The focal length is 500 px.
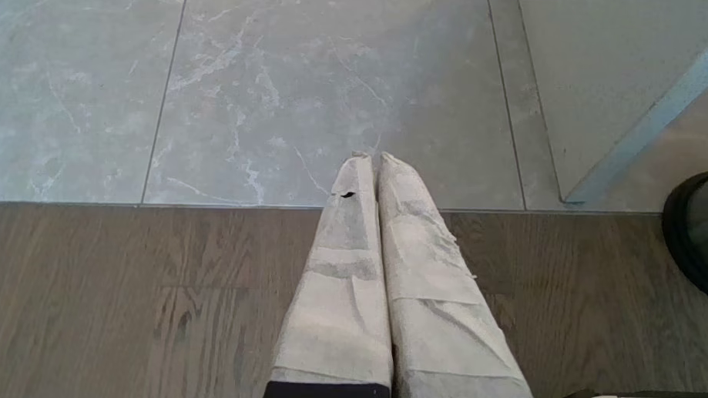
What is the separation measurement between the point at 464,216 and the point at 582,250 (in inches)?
7.29

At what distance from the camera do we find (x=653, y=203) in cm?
83.6

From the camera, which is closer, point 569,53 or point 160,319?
point 160,319

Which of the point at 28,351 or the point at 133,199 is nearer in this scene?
the point at 28,351

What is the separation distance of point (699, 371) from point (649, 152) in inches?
14.08

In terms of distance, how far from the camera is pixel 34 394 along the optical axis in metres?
0.644

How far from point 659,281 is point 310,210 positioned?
0.537m

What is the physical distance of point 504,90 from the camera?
926mm

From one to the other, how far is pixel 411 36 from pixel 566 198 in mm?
418

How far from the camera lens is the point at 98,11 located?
37.82 inches

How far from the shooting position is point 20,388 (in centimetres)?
64.6

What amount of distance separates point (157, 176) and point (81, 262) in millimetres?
175

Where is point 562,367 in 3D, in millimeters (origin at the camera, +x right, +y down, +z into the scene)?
(287, 234, 710)

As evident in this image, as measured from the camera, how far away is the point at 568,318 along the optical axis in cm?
74.1

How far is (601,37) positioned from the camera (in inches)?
27.91

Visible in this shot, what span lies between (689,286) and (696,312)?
38 millimetres

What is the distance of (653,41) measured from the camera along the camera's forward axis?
593 millimetres

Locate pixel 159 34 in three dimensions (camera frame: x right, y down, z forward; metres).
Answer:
(-0.378, -0.318, 0.943)

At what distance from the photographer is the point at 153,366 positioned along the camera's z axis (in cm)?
67.1

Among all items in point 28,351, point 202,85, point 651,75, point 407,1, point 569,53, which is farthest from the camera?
point 407,1

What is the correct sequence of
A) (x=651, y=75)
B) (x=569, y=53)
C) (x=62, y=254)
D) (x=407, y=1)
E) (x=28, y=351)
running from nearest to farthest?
(x=651, y=75)
(x=28, y=351)
(x=62, y=254)
(x=569, y=53)
(x=407, y=1)

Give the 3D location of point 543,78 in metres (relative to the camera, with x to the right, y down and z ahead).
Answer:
(0.335, -0.215, 0.910)

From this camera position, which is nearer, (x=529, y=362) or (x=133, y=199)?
(x=529, y=362)
